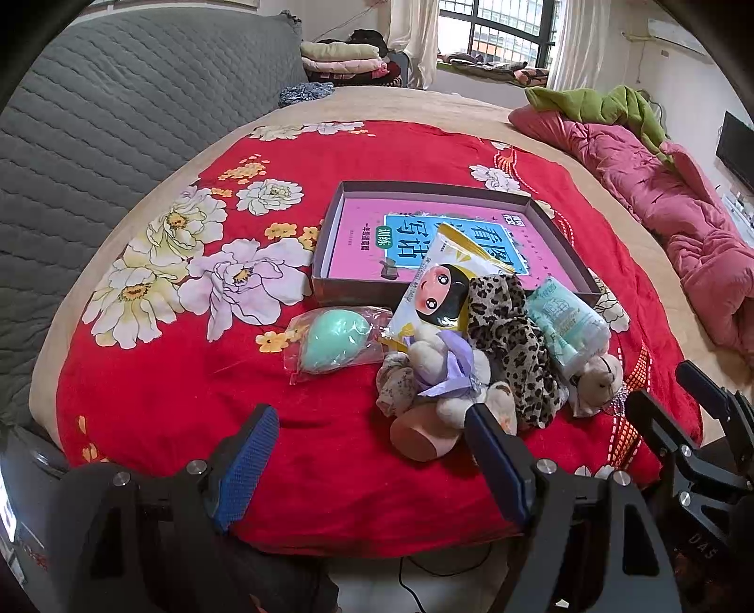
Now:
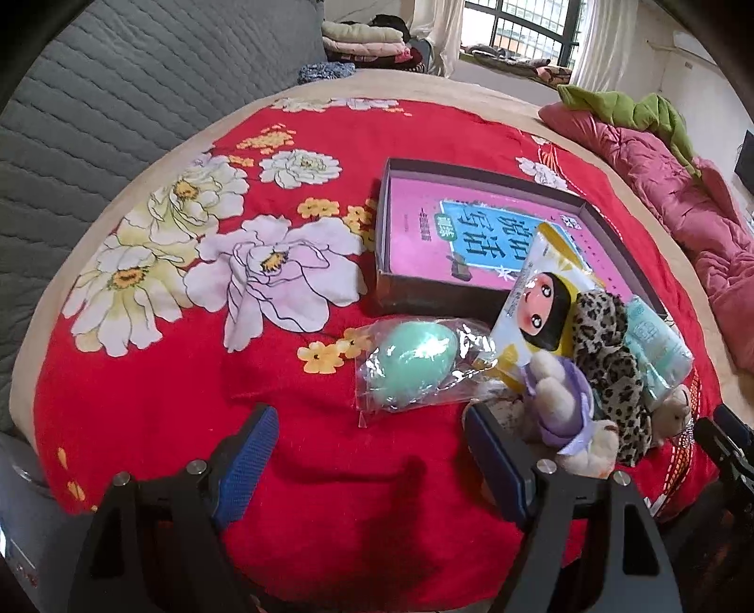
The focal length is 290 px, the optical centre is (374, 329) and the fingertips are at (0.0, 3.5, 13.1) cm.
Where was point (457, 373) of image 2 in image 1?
[366, 347]
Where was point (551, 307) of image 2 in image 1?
[448, 291]
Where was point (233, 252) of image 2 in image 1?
[214, 270]
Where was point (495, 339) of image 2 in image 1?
[396, 320]
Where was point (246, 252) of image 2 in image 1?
[223, 270]
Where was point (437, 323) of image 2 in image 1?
[350, 311]
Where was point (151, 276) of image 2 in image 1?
[152, 290]
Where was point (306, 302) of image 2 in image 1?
[264, 304]
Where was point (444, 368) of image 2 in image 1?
[355, 343]
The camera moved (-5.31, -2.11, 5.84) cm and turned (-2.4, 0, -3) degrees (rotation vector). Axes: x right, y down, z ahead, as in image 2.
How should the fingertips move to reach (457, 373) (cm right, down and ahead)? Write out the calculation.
Match in image 1: (366, 347)
Lens distortion: small
Without the rotation = (366, 347) rotated by (2.4, 0, 3) degrees = (365, 334)
Shift in x = 365 − 457 = -92 px
Pixels from centre = 365 − 374 = -9 px
Depth = (focal length × move right − pixels from centre × move ahead) / shift = (290 × (-5.31) − (-9) × 5.84) / (-92) = (-1539.9 − (-52.56)) / (-92) = -1487.34 / (-92) = 16.2 cm
Right of the camera ≈ 4.8 cm
Down from the camera ≈ 2.5 cm
From the fingertips = (right, down, depth) − fingertips = (4.8, 2.5, 16.2) − (0.0, 3.5, 13.1) = (4.8, -1.0, 3.1) cm
Would the fingertips close on that exact spot? no
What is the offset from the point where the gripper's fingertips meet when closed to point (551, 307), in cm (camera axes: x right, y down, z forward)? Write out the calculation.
Match in image 1: (448, 291)
Lens distortion: too large to triangulate
Depth by eye ≈ 15.8 cm
Right of the camera ≈ 11.2 cm
Down from the camera ≈ -1.4 cm
From the fingertips = (right, down, depth) − fingertips = (11.2, -1.4, 15.8) − (0.0, 3.5, 13.1) = (11.2, -4.9, 2.7) cm
Would the fingertips close on that exact spot? no
